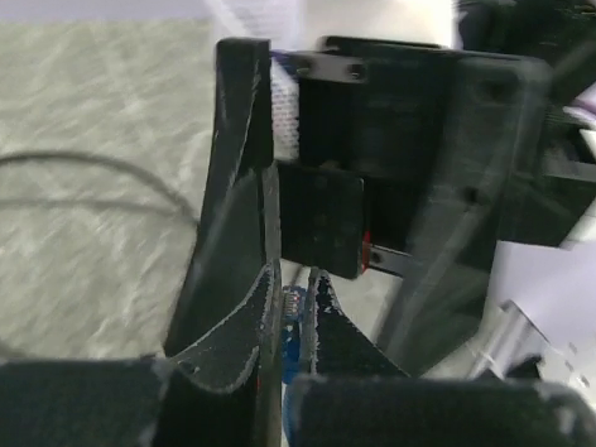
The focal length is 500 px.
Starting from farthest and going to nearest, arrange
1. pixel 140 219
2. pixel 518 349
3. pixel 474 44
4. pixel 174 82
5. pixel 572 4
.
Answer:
pixel 518 349 → pixel 174 82 → pixel 140 219 → pixel 474 44 → pixel 572 4

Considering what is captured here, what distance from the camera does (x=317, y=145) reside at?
8.00 inches

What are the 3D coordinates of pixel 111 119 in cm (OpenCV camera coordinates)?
(-22.5, -12.6, 60.5)

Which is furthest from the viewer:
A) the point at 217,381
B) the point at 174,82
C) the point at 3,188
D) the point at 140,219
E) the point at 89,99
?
the point at 174,82

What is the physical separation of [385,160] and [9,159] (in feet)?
1.48

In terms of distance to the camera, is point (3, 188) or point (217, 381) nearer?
point (217, 381)

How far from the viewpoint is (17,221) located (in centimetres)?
47.0

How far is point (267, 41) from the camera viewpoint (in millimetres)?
181

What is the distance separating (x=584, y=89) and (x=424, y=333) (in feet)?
0.52

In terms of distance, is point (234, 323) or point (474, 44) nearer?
point (234, 323)

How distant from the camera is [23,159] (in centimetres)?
50.9

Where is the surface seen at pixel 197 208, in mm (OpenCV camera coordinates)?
(-119, -17, 594)

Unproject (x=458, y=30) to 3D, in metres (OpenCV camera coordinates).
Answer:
(0.075, -0.090, 0.226)

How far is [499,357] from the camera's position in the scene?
2.399 ft

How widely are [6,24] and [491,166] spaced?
649 millimetres

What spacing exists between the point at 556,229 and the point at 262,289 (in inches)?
8.34

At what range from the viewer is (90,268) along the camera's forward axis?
0.48m

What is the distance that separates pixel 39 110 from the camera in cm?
55.4

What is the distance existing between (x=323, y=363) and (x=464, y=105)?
10.6 cm

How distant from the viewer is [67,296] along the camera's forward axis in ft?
1.49

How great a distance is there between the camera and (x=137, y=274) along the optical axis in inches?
19.82

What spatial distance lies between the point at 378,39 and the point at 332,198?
6.4cm

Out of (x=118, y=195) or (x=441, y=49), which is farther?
(x=118, y=195)
